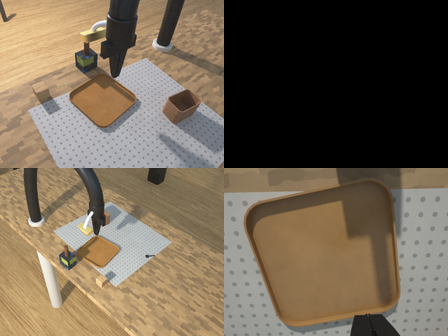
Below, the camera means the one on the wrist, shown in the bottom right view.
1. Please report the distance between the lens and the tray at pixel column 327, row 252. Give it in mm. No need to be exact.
191
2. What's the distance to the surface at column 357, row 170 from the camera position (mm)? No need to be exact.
168
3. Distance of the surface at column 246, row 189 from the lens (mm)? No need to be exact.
170
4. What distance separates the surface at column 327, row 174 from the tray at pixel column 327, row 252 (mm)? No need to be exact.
89
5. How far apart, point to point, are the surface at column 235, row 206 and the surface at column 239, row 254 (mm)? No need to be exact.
60
